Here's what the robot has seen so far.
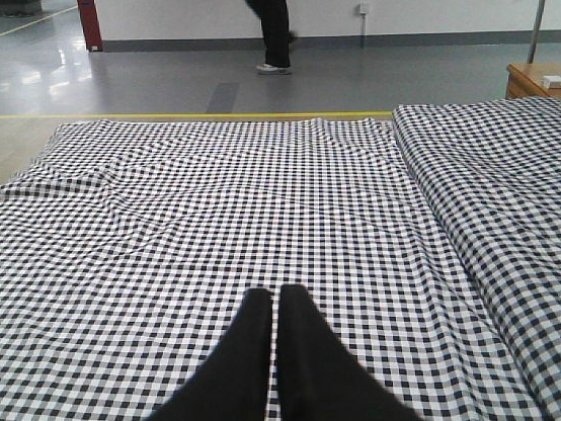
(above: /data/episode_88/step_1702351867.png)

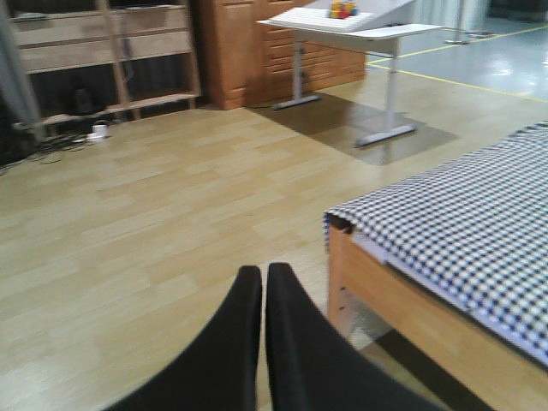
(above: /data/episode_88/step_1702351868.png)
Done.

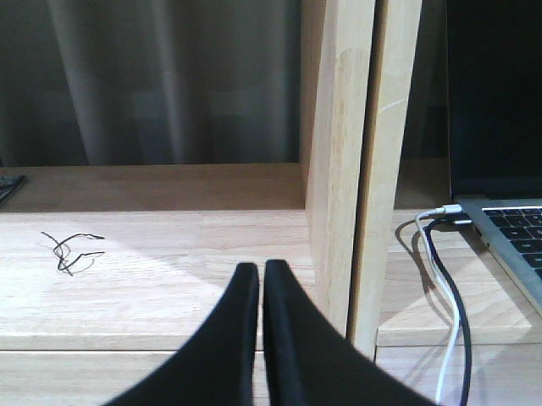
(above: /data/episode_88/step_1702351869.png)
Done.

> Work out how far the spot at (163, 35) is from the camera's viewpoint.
approximately 56.6 cm
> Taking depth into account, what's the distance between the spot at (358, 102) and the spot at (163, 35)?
approximately 41.8 cm
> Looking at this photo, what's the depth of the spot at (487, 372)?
approximately 32.5 cm
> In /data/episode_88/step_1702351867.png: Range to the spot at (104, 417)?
approximately 62.6 cm
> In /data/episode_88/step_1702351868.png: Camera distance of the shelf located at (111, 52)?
approximately 292.5 cm
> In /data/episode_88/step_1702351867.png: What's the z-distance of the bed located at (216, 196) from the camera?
approximately 111.0 cm
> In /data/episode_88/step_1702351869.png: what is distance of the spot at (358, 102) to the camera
approximately 22.6 cm
